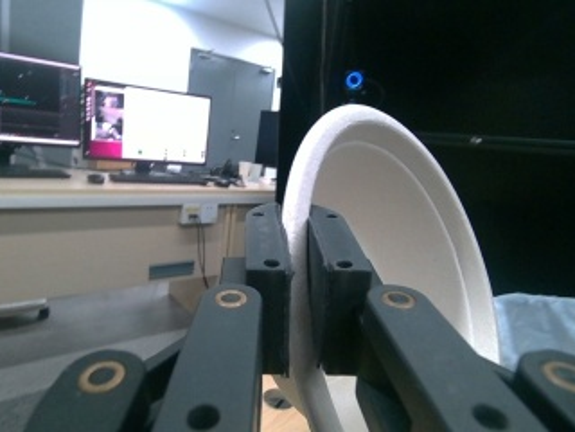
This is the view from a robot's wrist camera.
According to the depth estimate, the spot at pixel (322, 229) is 10 centimeters from the camera.
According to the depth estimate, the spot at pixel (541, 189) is 118 centimeters from the camera.
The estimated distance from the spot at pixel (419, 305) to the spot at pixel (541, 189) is 131 centimeters.
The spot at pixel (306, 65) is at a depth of 150 centimeters.
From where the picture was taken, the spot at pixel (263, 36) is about 523 centimeters away.
